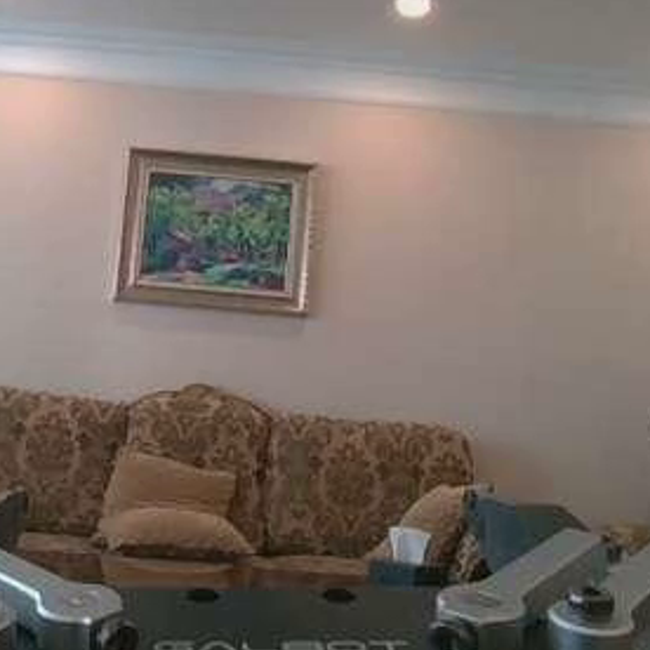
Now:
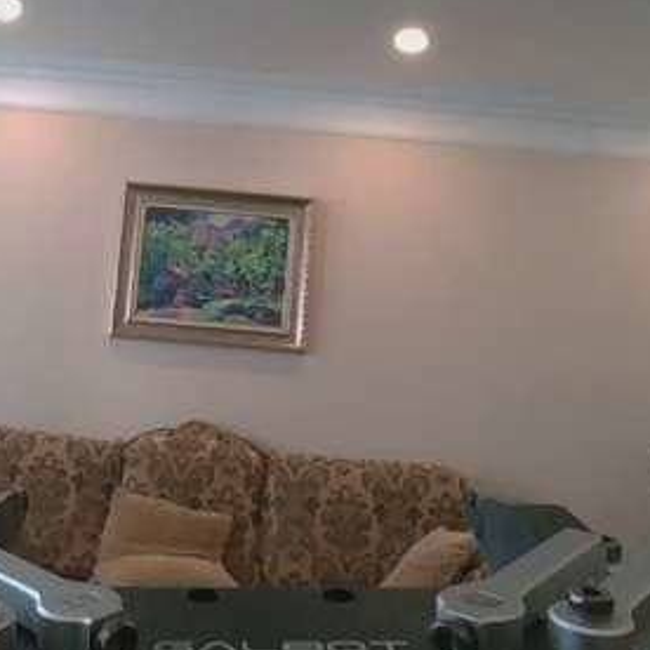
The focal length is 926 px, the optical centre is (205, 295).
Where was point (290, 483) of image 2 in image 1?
[294, 443]
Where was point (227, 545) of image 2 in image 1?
[231, 502]
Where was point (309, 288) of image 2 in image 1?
[312, 253]
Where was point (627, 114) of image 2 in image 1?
[628, 81]
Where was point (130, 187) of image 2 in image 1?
[134, 152]
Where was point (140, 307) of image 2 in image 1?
[143, 271]
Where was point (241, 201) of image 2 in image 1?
[244, 166]
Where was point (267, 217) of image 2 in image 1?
[270, 183]
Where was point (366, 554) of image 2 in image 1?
[368, 512]
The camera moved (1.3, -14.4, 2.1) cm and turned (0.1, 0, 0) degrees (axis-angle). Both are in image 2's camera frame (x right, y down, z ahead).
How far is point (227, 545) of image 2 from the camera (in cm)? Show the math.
In image 1: (231, 502)
Lens distortion: small
Corrected for the turn = (231, 502) rotated by (-0.1, 0, 0) degrees = (231, 504)
Disparity in y = 504 - 545 = -41 px
Pixels from centre = 504 - 295 = 209 px
Depth = (focal length * move down - pixels from centre * move ahead) / disparity = (926 * (-14.4) - 209 * 2.1) / (-41) = (-13334.4 - 438.9) / (-41) = -13773.3 / (-41) = 335.9 cm
